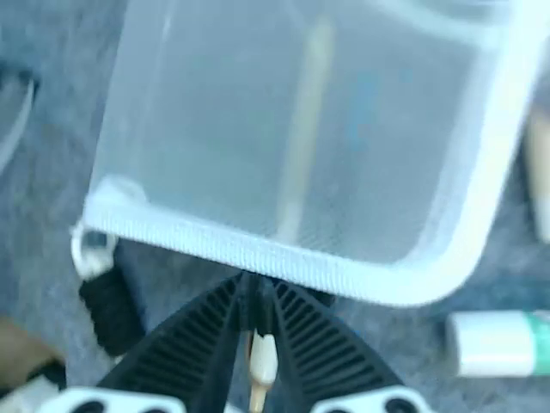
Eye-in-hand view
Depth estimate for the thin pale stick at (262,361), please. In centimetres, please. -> 13.4 centimetres.
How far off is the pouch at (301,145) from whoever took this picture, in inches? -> 5.8 inches.
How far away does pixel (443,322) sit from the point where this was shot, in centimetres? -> 13.9 centimetres.
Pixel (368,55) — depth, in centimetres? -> 14.1 centimetres.
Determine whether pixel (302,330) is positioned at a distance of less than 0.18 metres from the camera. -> Yes.
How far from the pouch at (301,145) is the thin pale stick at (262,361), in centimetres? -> 7.9 centimetres.
